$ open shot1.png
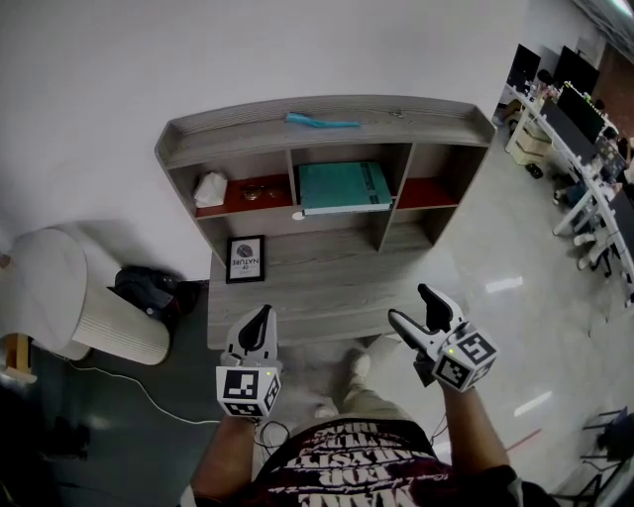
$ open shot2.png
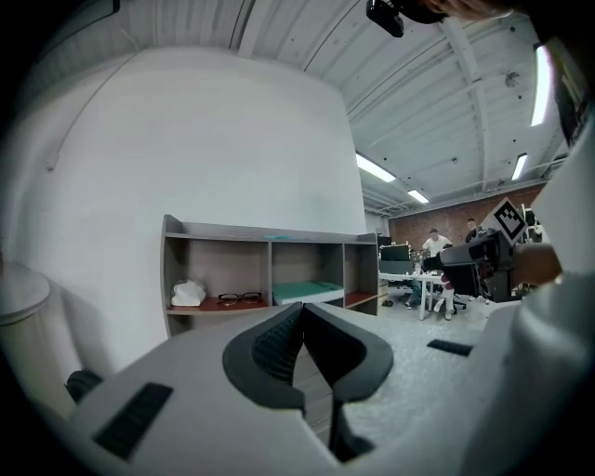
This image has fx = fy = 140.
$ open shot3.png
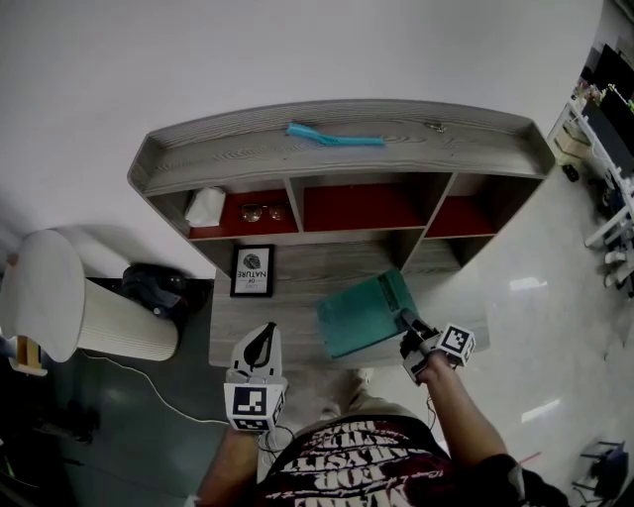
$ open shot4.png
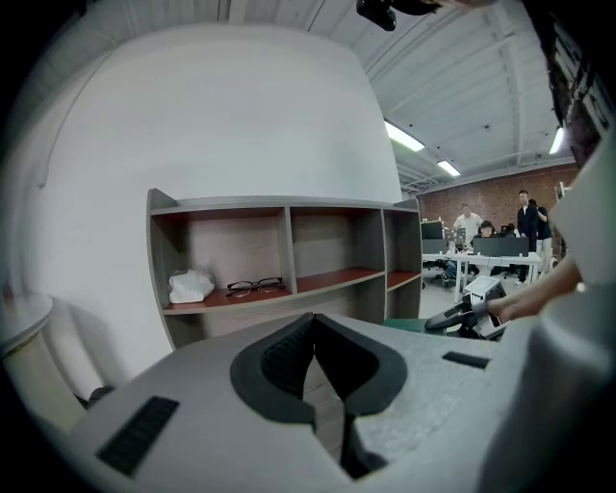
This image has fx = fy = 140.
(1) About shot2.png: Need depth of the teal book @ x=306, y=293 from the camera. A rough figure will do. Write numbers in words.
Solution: Four hundred forty millimetres
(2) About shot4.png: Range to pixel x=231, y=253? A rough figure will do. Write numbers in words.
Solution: Three hundred eighty-six millimetres
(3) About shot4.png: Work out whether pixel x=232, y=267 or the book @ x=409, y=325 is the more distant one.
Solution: Pixel x=232, y=267
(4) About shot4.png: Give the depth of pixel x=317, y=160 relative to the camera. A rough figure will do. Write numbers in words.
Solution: Four hundred eighty-four millimetres
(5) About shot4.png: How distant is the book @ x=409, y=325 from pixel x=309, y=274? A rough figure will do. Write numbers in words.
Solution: Three hundred twenty-four millimetres
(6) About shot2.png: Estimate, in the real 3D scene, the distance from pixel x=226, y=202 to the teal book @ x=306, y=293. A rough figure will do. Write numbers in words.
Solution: Four hundred forty-one millimetres
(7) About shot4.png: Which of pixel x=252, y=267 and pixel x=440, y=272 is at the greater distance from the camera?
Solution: Pixel x=440, y=272
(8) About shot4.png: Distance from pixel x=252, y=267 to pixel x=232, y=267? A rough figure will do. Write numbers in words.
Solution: Fifty-eight millimetres
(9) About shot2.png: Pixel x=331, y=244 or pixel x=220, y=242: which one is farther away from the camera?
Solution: Pixel x=331, y=244
